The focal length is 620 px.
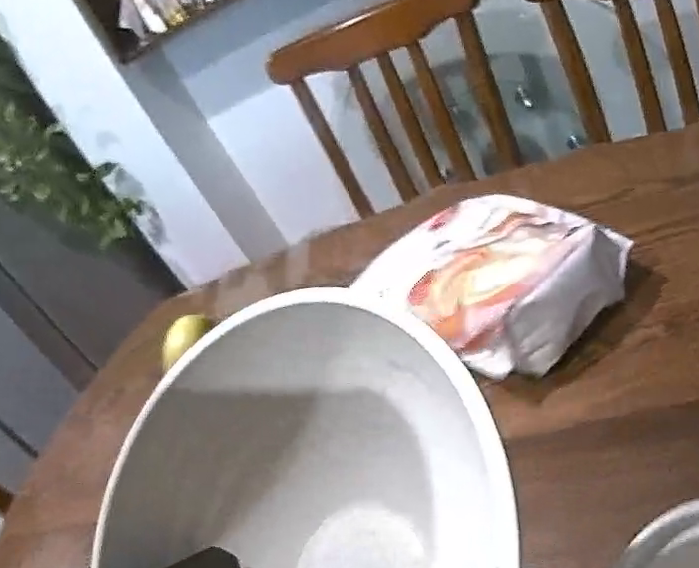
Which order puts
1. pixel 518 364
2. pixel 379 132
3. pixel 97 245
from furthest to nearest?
pixel 97 245 → pixel 379 132 → pixel 518 364

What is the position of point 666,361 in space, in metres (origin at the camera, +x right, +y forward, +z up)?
(0.177, 0.312, -0.039)

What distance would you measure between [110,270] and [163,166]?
282 mm

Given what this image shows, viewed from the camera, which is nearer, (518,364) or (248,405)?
(248,405)

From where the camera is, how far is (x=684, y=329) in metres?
0.32

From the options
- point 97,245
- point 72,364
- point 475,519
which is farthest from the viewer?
point 97,245

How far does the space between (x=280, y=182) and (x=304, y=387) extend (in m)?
1.45

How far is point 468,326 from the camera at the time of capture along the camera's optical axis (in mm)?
350

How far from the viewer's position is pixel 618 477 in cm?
27.2

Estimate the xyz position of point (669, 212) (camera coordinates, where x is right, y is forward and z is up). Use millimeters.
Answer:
(232, 415, 63)

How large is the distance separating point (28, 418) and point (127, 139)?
0.72 m

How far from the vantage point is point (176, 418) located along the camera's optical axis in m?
0.18

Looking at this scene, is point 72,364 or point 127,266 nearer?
point 72,364

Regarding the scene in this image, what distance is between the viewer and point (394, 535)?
0.16 meters

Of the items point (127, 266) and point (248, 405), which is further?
point (127, 266)

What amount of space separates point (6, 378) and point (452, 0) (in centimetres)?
125.0

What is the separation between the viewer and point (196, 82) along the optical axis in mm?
1453

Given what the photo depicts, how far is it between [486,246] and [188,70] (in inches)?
49.53

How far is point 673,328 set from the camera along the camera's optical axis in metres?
0.33

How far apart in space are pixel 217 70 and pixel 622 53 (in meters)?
0.91

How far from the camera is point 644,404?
0.975ft

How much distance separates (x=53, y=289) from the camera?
1.31 metres

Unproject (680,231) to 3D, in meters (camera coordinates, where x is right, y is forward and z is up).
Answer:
(0.229, 0.393, 0.047)
